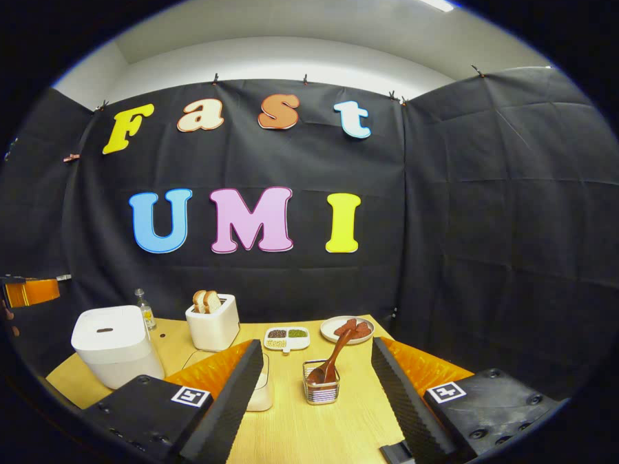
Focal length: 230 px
What distance separates pixel [306, 254] from the camera?
Options: 47.9 centimeters | 96.4 centimeters | 23.8 centimeters | 193.9 centimeters
96.4 centimeters
What's the z-distance of pixel [144, 350] from the camera?
Options: 65.4 centimeters | 32.4 centimeters
32.4 centimeters
What's the z-distance of pixel [222, 198] from the camera?
Options: 43.7 centimeters | 22.0 centimeters | 87.0 centimeters
87.0 centimeters
200 centimeters — is pixel [357, 166] closer than that to the camera?
Options: Yes | No
Yes
Tell me the distance between pixel [186, 243] and pixel [357, 166].
Options: 89.3 centimeters | 41.9 centimeters | 130.3 centimeters | 61.2 centimeters
89.3 centimeters
What depth would a depth sensor at the camera report for pixel [371, 84]?
Options: 472.8 centimeters | 119.2 centimeters | 59.8 centimeters | 237.4 centimeters
119.2 centimeters
